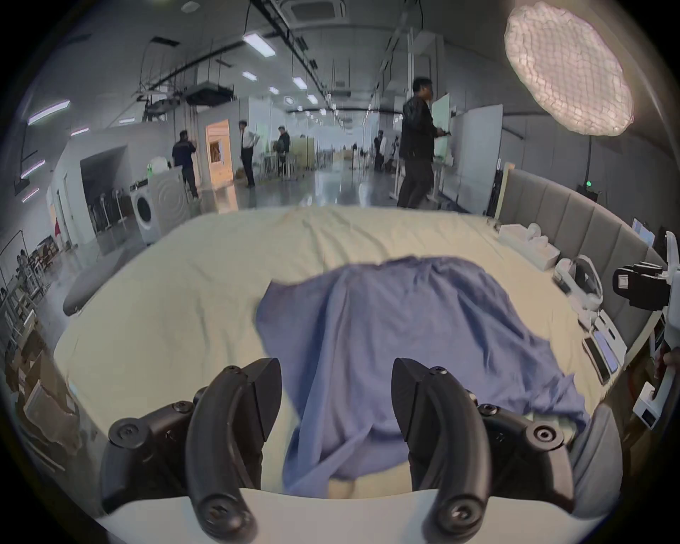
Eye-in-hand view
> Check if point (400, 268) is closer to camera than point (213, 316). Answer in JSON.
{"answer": false}
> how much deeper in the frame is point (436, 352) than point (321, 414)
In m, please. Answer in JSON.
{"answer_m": 0.089}
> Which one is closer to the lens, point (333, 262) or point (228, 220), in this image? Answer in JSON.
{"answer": "point (333, 262)"}
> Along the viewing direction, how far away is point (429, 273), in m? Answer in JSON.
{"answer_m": 0.502}
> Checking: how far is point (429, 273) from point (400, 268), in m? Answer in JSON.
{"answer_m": 0.080}
